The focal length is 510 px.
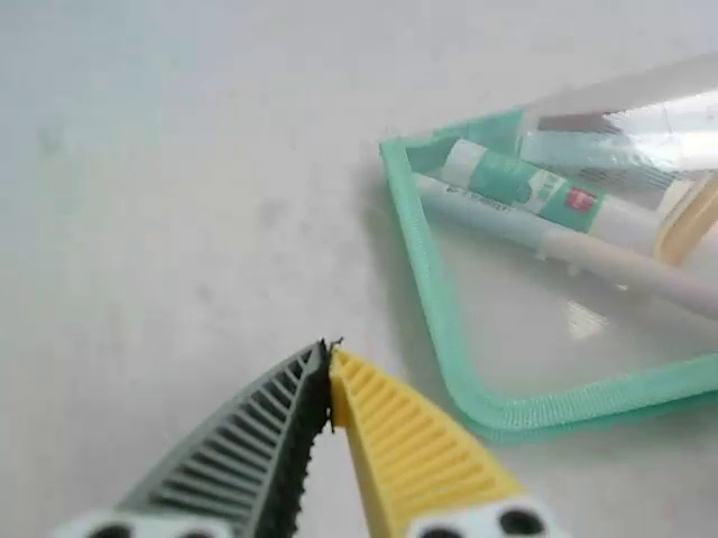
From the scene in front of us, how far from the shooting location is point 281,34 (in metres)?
0.305

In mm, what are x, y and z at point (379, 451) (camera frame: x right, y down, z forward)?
(4, 34, 95)

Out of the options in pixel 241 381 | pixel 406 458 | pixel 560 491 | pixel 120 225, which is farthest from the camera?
pixel 120 225

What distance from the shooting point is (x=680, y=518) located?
16.2cm

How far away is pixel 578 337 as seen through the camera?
0.632 ft

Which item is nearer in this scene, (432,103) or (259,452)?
(259,452)

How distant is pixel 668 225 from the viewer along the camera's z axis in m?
0.203

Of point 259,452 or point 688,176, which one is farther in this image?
point 688,176

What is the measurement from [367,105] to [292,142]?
44 mm

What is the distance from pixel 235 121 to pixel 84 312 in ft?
0.411

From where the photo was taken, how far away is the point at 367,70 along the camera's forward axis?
0.916 ft

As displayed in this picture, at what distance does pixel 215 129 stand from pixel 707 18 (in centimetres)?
25.9

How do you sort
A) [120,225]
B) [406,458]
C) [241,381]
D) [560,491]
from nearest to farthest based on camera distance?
1. [406,458]
2. [560,491]
3. [241,381]
4. [120,225]

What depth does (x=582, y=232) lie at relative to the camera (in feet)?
0.683

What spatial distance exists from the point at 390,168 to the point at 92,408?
0.165 meters

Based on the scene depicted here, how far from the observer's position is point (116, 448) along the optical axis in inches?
8.13

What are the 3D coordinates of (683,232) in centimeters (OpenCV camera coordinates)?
(12.8, -1.5, 20.0)

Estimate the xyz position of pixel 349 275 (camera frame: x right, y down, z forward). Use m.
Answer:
(-0.004, 0.002, 0.223)

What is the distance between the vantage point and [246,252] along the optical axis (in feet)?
0.784

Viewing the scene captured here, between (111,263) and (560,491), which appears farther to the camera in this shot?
(111,263)

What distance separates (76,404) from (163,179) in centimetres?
11.8

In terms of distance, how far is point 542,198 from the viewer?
0.715 feet

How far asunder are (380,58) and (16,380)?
0.792ft
